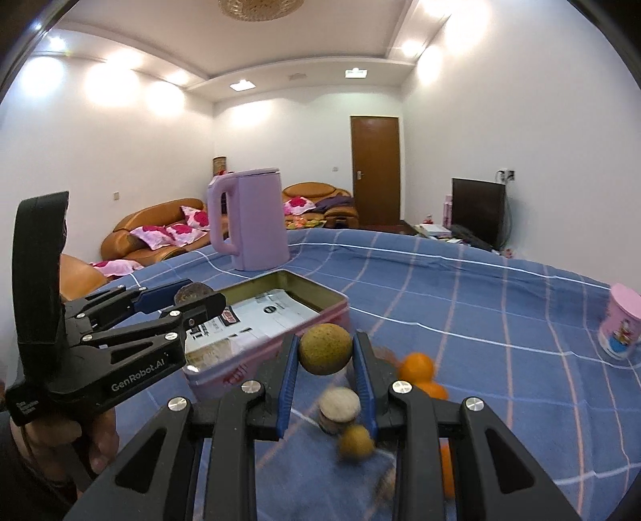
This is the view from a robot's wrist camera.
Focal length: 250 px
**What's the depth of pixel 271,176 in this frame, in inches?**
around 18.8 in

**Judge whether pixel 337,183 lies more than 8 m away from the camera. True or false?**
false

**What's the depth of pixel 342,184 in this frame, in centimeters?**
around 422.8 cm

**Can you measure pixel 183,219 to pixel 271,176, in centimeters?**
around 307.8 cm

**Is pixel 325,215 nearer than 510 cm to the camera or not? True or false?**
true

